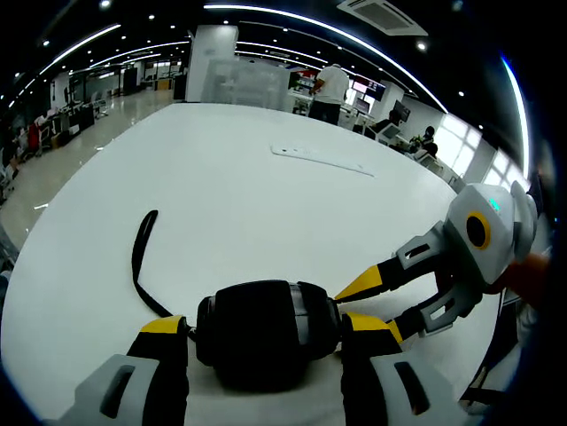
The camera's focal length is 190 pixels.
### How far does the camera sit from point (303, 123)? (in m) Number only.
0.588

### How far does the camera sit from point (116, 170)? (in m) Number only.
0.226

### How far does the camera sit from point (137, 225)? (in m) Number only.
0.170

